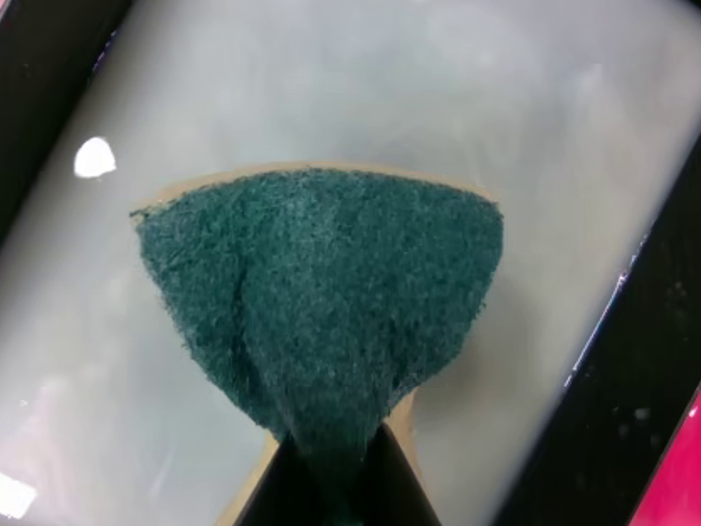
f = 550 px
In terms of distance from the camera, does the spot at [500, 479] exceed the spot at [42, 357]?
Yes

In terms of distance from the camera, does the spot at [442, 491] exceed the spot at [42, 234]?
Yes

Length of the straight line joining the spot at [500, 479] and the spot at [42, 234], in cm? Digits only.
15.8

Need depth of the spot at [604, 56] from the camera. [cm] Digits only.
17.3

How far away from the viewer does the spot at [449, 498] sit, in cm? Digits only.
17.6

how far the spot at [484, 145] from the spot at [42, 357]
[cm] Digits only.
14.4

